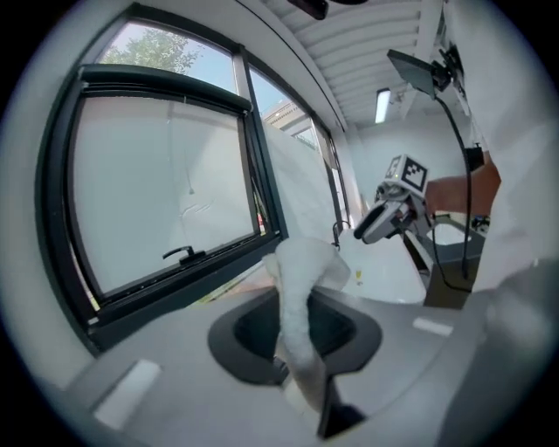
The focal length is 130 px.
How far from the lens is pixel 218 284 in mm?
408

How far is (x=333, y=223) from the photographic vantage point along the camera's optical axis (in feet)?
6.170

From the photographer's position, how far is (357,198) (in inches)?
100.62

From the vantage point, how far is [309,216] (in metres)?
1.253

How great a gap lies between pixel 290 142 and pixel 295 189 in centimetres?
44.8

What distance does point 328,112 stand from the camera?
74.52 inches

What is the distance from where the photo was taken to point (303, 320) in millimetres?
93

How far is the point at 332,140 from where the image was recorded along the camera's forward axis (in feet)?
8.227

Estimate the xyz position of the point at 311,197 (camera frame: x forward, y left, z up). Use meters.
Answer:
(1.323, -0.287, 0.240)

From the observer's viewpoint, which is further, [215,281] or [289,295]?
[215,281]

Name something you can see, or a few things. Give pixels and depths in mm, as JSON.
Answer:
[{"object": "cloth", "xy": [301, 298], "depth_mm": 96}]

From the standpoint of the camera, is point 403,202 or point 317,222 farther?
point 317,222

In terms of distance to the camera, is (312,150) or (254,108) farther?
(312,150)

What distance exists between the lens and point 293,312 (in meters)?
0.094

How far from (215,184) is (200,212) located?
0.145 metres

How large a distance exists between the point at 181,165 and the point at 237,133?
39.5 cm

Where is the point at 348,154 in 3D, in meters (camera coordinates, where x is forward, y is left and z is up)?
(2.474, -1.397, 1.416)

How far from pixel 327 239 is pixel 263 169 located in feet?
4.174
